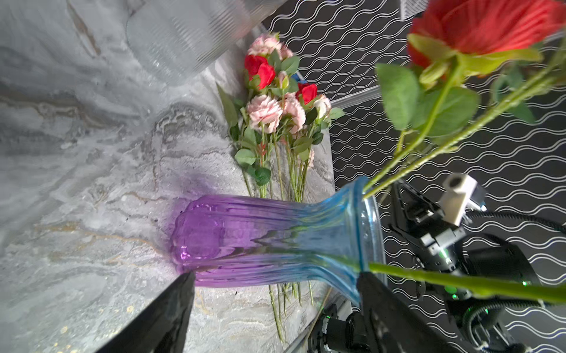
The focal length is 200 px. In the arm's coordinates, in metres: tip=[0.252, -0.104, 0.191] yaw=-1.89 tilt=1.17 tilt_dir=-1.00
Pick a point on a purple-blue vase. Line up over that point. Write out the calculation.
Purple-blue vase: at (291, 251)
Spot straight below the gripper: (114, 259)
Gap right in the picture: about 0.074 m
Gap up in the picture: about 0.006 m
Picture right, in the arm's axes = (cos(yaw), sin(yaw)) = (cos(-1.89), sin(-1.89)) = (-0.314, -0.949)
Picture up, in the arm's axes = (-sin(yaw), cos(yaw)) = (0.949, -0.314)
Move = gap right * picture right + gap up * picture up = 0.074 * (-0.314, -0.949) + 0.006 * (0.949, -0.314) = (-0.018, -0.072) m
Goal = tip + move = (0.252, -0.104) + (-0.018, -0.072) = (0.234, -0.176) m
Length of the move = sqrt((-0.018)^2 + (-0.072)^2) = 0.074 m
Lined up to begin with (within 0.02 m)? 0.074 >= 0.02, so no
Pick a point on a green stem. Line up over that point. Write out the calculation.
Green stem: at (455, 76)
Spot straight below the gripper: (114, 259)
Gap right in the picture: about 0.084 m
Gap up in the picture: about 0.122 m
Picture right, in the arm's axes = (cos(yaw), sin(yaw)) = (cos(-1.89), sin(-1.89)) = (-0.314, -0.949)
Picture up, in the arm's axes = (-sin(yaw), cos(yaw)) = (0.949, -0.314)
Move = gap right * picture right + gap up * picture up = 0.084 * (-0.314, -0.949) + 0.122 * (0.949, -0.314) = (0.089, -0.118) m
Goal = tip + move = (0.252, -0.104) + (0.089, -0.118) = (0.341, -0.222) m
Length of the move = sqrt(0.089^2 + (-0.118)^2) = 0.148 m
Lined up to begin with (within 0.02 m)? 0.148 >= 0.02, so no
